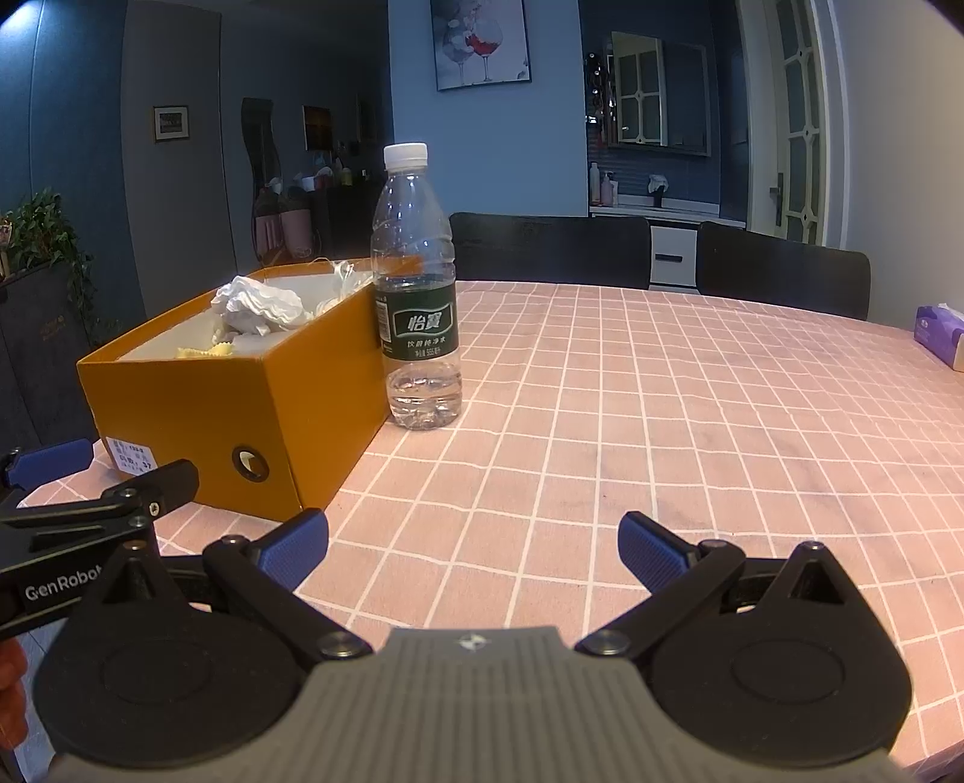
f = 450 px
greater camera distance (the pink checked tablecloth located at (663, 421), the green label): The pink checked tablecloth.
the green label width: 59 mm.
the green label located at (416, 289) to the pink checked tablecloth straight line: 228 mm.
